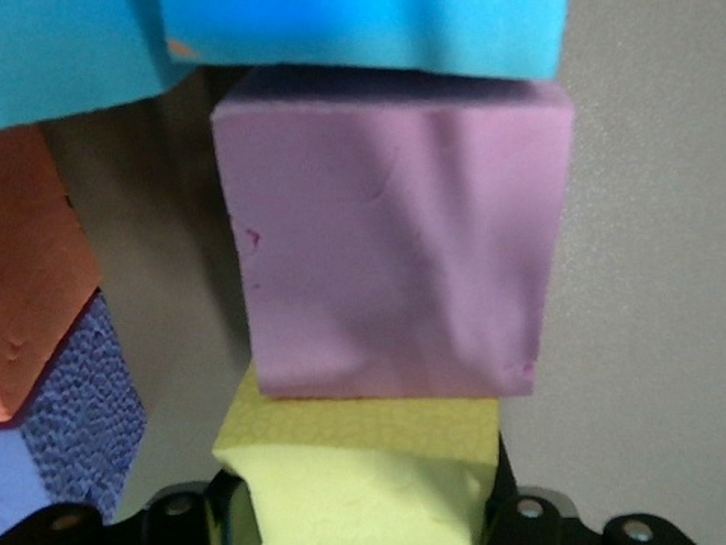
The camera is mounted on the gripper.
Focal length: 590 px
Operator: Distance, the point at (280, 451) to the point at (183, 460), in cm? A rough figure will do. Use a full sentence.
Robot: The segment joining the point at (280, 451) and the point at (183, 460) has a length of 13 centimeters.
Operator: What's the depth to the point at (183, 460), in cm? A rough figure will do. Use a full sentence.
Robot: The camera is separated from the point at (183, 460) by 23 centimeters.
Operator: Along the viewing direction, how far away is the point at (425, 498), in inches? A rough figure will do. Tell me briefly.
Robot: The point at (425, 498) sits 5 inches from the camera.
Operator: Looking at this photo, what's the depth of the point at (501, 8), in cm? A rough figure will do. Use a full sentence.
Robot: Looking through the camera, the point at (501, 8) is about 8 centimeters away.
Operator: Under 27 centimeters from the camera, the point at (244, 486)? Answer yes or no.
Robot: yes
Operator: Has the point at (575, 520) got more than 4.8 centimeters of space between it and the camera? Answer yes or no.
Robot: yes
